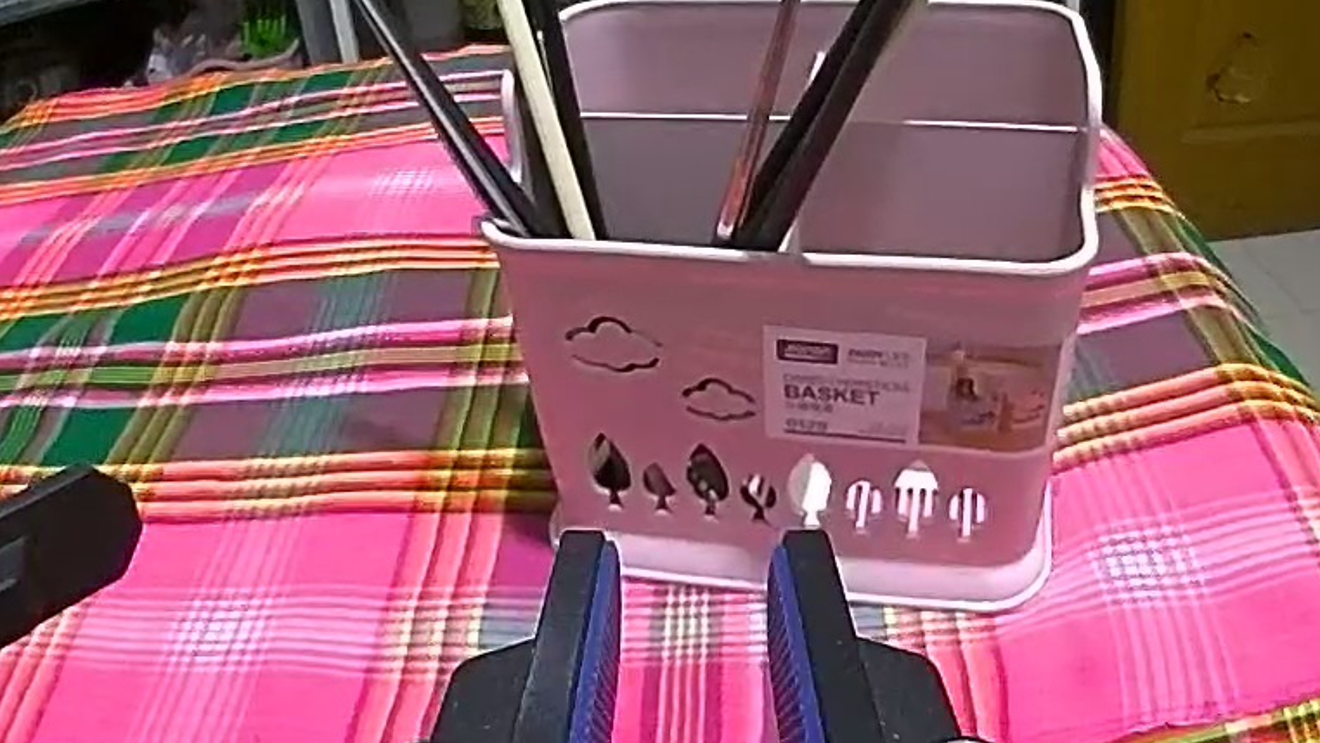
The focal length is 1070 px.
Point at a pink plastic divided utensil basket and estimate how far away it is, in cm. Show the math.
Location: (868, 381)
Endpoints: (502, 271), (1077, 310)
Size in pixels = sqrt((1077 - 502)^2 + (310 - 271)^2) = 576 px
True size: about 13.5 cm
Depth = focal length * true size / size in pixels = 1070 * 13.5 / 576 = 25.1 cm
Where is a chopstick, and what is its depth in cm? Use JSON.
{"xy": [532, 219], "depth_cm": 27.0}
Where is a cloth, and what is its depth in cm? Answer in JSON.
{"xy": [234, 297], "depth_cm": 44.5}
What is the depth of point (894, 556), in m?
0.28
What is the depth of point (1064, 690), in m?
0.25
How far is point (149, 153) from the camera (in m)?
0.62
